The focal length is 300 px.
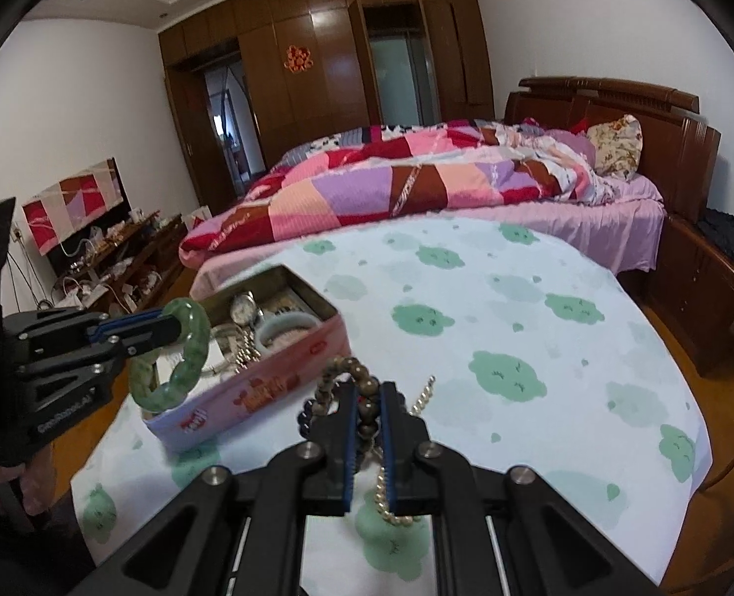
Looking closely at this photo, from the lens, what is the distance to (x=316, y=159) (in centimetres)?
113.9

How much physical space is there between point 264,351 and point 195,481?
214 millimetres

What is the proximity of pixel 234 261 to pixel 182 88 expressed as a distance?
3.412m

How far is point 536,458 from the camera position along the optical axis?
16.2 cm

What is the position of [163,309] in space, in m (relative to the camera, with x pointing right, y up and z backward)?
(-0.130, -0.006, -0.161)

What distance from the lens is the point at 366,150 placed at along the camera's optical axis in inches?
44.36

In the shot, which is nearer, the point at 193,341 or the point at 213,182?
the point at 193,341

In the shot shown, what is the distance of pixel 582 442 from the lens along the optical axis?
6.23 inches

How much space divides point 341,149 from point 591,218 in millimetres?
1023

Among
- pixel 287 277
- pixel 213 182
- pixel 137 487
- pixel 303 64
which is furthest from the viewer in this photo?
pixel 213 182

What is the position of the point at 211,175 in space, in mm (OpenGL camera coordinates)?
(-1966, 1584, -3256)

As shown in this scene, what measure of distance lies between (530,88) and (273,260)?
266.1 cm

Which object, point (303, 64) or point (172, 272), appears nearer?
point (172, 272)

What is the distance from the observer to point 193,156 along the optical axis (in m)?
2.858

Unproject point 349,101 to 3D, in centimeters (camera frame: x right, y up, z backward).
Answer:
(-18.2, 211.5, -274.7)

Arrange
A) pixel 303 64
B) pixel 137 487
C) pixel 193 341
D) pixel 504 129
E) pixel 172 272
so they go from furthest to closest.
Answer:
pixel 303 64
pixel 172 272
pixel 504 129
pixel 137 487
pixel 193 341

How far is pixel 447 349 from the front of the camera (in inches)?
10.45

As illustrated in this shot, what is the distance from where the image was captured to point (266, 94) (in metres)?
2.584

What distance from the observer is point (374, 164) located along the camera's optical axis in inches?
40.41

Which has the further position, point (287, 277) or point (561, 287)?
point (287, 277)

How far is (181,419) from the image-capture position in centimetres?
19.1

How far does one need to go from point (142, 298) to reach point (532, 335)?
213.9 centimetres

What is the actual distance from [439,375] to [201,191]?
3.674 metres
